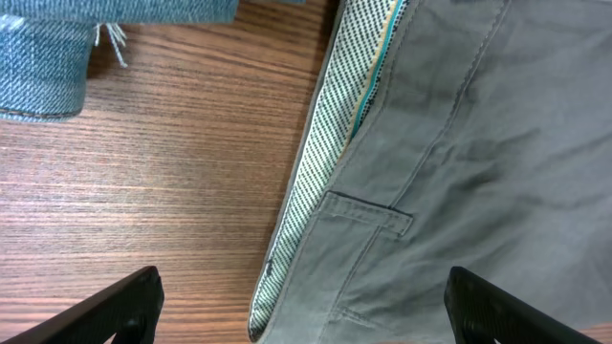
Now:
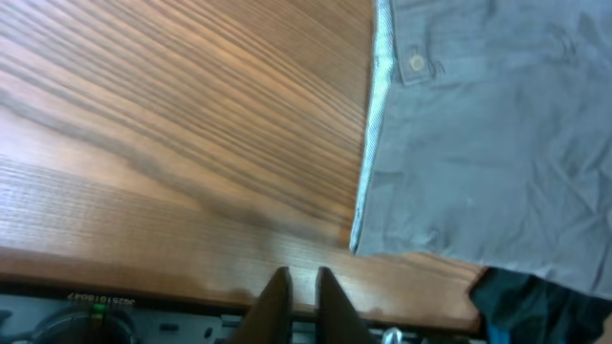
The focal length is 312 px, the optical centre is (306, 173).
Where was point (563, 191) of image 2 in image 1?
out of view
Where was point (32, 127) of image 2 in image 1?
out of view
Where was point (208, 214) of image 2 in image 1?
out of view
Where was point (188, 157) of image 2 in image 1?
out of view
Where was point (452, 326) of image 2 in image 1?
out of view
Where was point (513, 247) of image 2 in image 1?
out of view
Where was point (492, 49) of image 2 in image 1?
out of view
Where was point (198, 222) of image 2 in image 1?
out of view
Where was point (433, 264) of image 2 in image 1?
out of view
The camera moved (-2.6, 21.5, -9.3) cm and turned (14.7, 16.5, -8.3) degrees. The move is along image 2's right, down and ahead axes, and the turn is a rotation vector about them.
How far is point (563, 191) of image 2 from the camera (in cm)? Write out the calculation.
In image 1: out of view, so can't triangulate
Depth: about 40.5 cm
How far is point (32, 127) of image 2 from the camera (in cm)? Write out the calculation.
In image 1: out of view, so can't triangulate
Depth: about 20.0 cm
